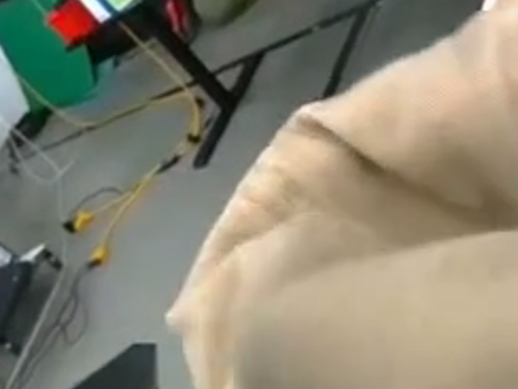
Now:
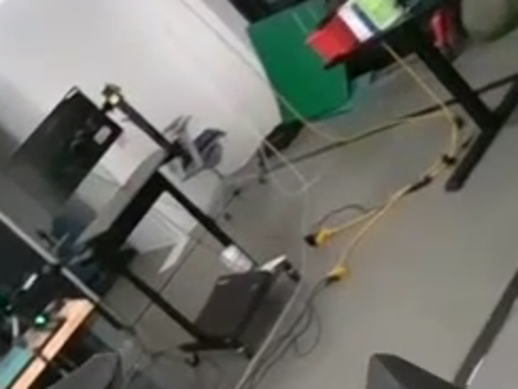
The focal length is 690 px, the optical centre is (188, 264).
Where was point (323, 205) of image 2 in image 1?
[79, 190]
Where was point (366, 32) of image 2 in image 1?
[104, 13]
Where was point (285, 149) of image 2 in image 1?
[35, 138]
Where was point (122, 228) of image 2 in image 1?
out of view
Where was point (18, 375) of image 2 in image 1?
out of view
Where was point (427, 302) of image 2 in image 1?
[186, 275]
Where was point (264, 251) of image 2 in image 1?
[22, 242]
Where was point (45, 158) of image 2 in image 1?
out of view
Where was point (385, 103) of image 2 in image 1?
[129, 87]
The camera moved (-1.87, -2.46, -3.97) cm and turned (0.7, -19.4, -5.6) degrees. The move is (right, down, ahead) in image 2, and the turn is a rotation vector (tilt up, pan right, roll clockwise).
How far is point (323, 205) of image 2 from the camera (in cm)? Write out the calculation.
In image 1: (79, 190)
Lens distortion: small
With the camera's turn undone = (79, 190) rotated by (-0.7, 19.4, 5.6) degrees = (322, 199)
Parallax in y = 199 - 205 = -6 px, too small to triangulate
Depth by eye ~ 390.4 cm
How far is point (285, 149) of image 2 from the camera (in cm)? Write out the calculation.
In image 1: (35, 138)
Lens distortion: small
With the camera's turn undone = (35, 138) rotated by (-0.7, 19.4, 5.6) degrees = (284, 146)
Parallax in y = 146 - 149 = -3 px, too small to triangulate
Depth by eye ~ 505.8 cm
